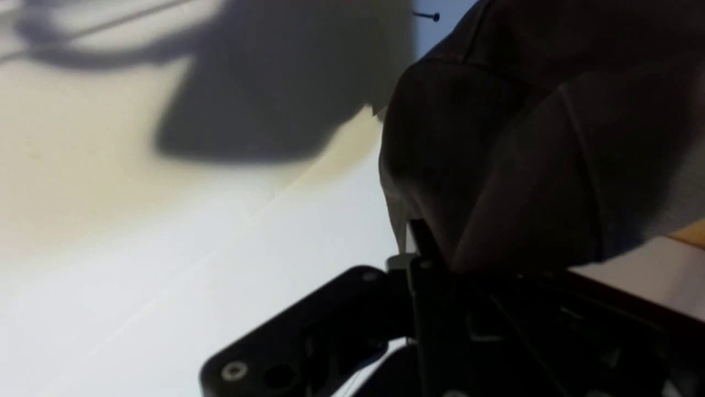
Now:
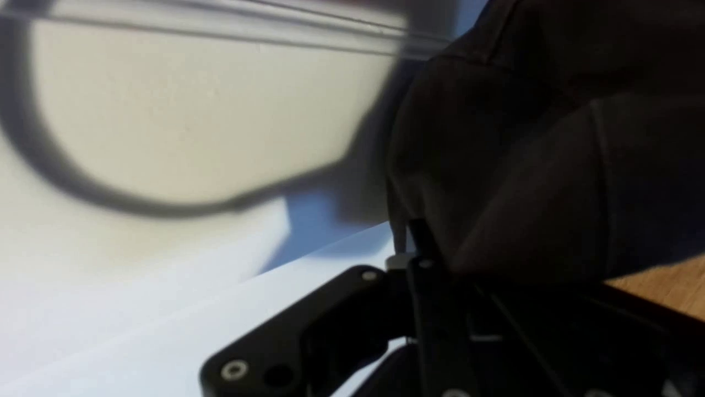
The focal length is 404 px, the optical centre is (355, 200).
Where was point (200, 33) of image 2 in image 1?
[124, 23]
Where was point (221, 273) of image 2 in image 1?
[234, 216]
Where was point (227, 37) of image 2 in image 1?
[150, 16]
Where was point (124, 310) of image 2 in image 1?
[166, 268]
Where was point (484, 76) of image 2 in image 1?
moved
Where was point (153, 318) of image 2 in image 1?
[193, 266]
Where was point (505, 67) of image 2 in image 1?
moved
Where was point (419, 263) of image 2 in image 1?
on the gripper
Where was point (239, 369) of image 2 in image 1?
on the gripper
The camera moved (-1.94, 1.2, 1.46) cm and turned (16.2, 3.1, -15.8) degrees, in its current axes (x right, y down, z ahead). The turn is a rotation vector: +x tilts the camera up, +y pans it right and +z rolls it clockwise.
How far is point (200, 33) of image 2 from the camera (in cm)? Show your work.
Match in image 1: (124, 23)
Lens distortion: small
With the camera's turn undone = (124, 23) rotated by (-16.2, -3.1, 15.8) degrees = (157, 89)
Disparity in y = 89 - 33 = 56 px
Pixels from centre = 89 - 200 = -111 px
Depth = (focal length * move down - pixels from centre * move ahead) / disparity = (404 * 1.2 - (-111) * 1.46) / 56 = (484.8 - (-162.06)) / 56 = 646.86 / 56 = 11.6 cm
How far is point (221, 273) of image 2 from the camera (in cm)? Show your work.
Match in image 1: (234, 216)
Lens distortion: small
With the camera's turn undone = (234, 216) rotated by (-16.2, -3.1, 15.8) degrees = (188, 295)
Disparity in x = 188 - 221 = -33 px
Pixels from centre = 188 - 355 = -167 px
Depth = (focal length * move right - pixels from centre * move ahead) / disparity = (404 * (-1.94) - (-167) * 1.46) / (-33) = (-783.76 - (-243.82)) / (-33) = -539.94 / (-33) = 16.4 cm
